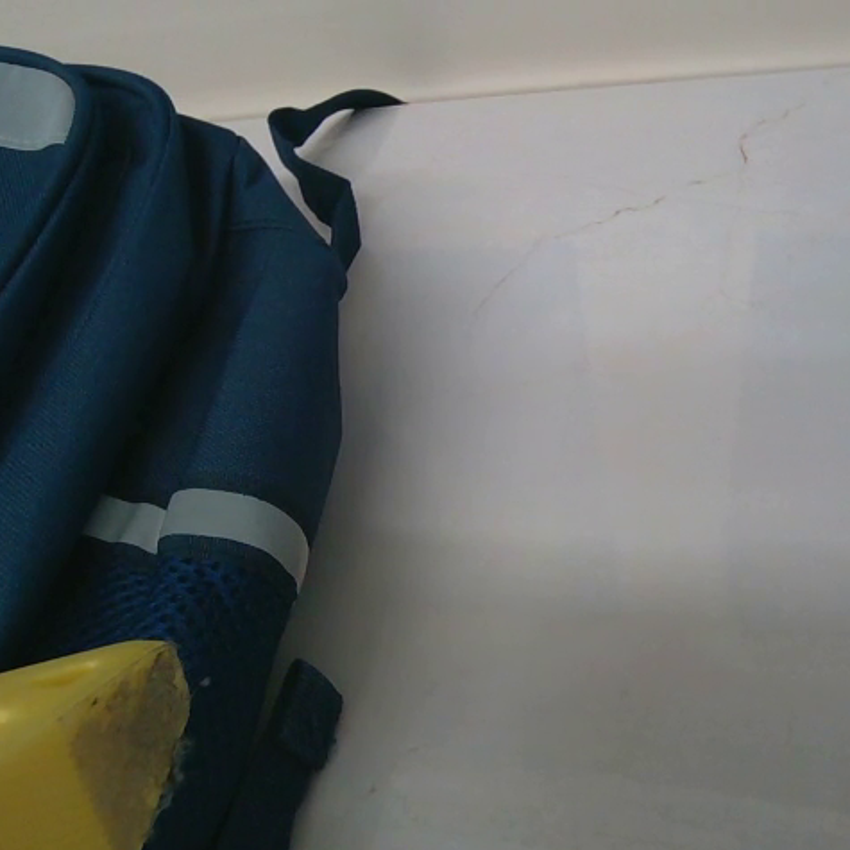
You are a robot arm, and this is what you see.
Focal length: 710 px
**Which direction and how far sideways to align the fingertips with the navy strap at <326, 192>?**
9.0 centimetres to the left.

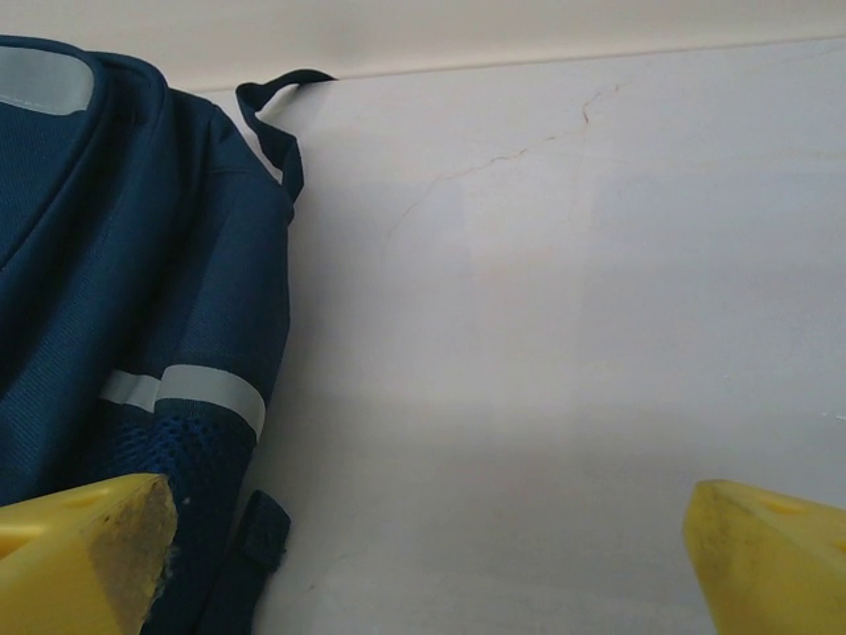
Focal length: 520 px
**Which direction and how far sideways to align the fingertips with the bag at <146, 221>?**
9.3 centimetres to the left.

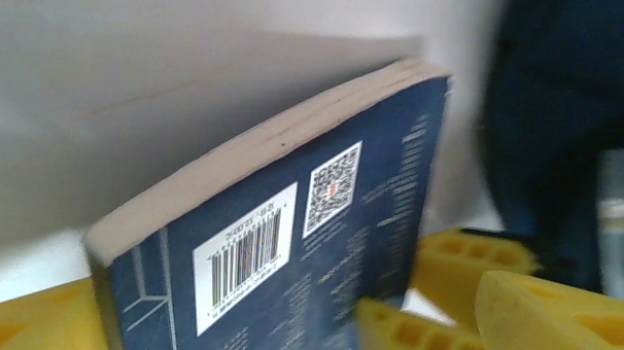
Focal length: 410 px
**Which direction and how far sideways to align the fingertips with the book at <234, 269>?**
1.7 centimetres to the left.

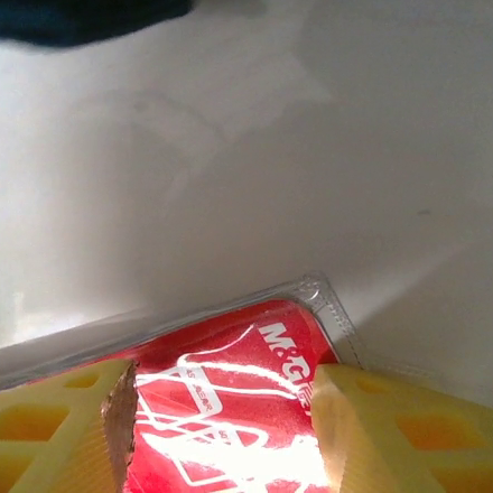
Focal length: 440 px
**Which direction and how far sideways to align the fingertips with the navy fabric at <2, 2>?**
3.9 centimetres to the left.

